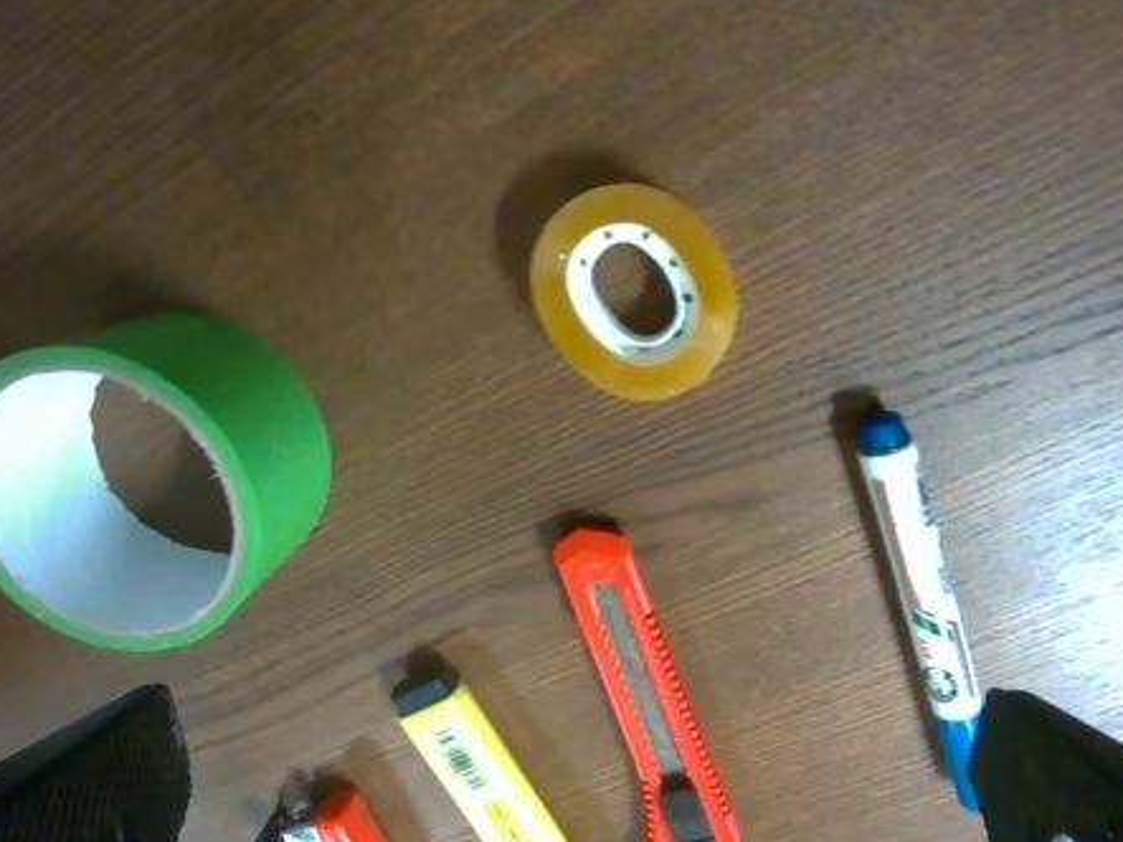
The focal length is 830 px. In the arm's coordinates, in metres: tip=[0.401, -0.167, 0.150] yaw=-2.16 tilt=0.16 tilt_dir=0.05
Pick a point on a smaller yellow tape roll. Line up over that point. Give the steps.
Smaller yellow tape roll: pixel (640, 366)
Going straight down, the gripper lands at: (636, 402)
Error right in the picture ≈ 0.001 m
Error up in the picture ≈ 0.010 m
Picture right, in the arm's axes = (cos(yaw), sin(yaw)) = (cos(-2.16), sin(-2.16)) = (-0.556, -0.831)
Picture up, in the arm's axes = (-sin(yaw), cos(yaw)) = (0.831, -0.556)
Move = error right * picture right + error up * picture up = 0.001 * (-0.556, -0.831) + 0.010 * (0.831, -0.556) = (0.008, -0.006) m
Goal = tip + move = (0.401, -0.167) + (0.008, -0.006) = (0.409, -0.173) m
Distance to move = sqrt(0.008^2 + (-0.006)^2) = 0.010 m
Lined up to begin with (within 0.02 m)? 0.010 < 0.02, so yes
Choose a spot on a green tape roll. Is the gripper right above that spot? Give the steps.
Green tape roll: pixel (133, 592)
Going straight down, the gripper lands at: (636, 402)
Error right in the picture ≈ -0.152 m
Error up in the picture ≈ -0.061 m
Picture right, in the arm's axes = (cos(yaw), sin(yaw)) = (cos(-2.16), sin(-2.16)) = (-0.556, -0.831)
Picture up, in the arm's axes = (-sin(yaw), cos(yaw)) = (0.831, -0.556)
Move = error right * picture right + error up * picture up = -0.152 * (-0.556, -0.831) + (-0.061) * (0.831, -0.556) = (0.034, 0.160) m
Goal = tip + move = (0.401, -0.167) + (0.034, 0.160) = (0.435, -0.007) m
Distance to move = sqrt(0.034^2 + 0.160^2) = 0.164 m
Lined up (within 0.02 m)? 0.164 >= 0.02, so no
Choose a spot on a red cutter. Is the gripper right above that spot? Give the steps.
Red cutter: pixel (690, 825)
Going straight down, the gripper lands at: (636, 402)
Error right in the picture ≈ 0.020 m
Error up in the picture ≈ -0.151 m
Picture right, in the arm's axes = (cos(yaw), sin(yaw)) = (cos(-2.16), sin(-2.16)) = (-0.556, -0.831)
Picture up, in the arm's axes = (-sin(yaw), cos(yaw)) = (0.831, -0.556)
Move = error right * picture right + error up * picture up = 0.020 * (-0.556, -0.831) + (-0.151) * (0.831, -0.556) = (-0.137, 0.067) m
Goal = tip + move = (0.401, -0.167) + (-0.137, 0.067) = (0.264, -0.100) m
Distance to move = sqrt((-0.137)^2 + 0.067^2) = 0.153 m
Lined up (within 0.02 m)? 0.153 >= 0.02, so no
